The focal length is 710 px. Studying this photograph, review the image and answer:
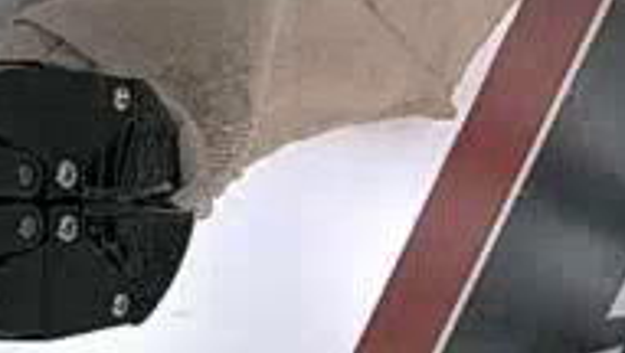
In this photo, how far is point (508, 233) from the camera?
3342 millimetres

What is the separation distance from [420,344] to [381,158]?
2.571m

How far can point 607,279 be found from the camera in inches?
223.74

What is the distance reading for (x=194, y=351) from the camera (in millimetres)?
547

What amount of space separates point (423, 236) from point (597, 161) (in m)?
1.896

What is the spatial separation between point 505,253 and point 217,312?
3.075 m

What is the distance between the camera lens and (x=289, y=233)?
577 millimetres

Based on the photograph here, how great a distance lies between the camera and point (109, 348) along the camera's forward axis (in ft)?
1.583

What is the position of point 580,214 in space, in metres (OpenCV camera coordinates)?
(1.655, 0.231, 4.190)

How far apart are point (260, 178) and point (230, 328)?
0.421 feet

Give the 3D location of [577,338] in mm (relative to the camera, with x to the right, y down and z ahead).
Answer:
(2229, 1369, 5692)

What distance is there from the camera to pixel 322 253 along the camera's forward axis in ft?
2.046

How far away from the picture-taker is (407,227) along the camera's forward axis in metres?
0.720

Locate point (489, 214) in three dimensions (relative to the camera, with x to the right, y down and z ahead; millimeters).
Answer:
(779, 165, 3050)

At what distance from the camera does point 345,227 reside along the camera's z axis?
24.96 inches

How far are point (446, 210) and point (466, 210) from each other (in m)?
0.184

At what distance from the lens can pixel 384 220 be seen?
681 mm
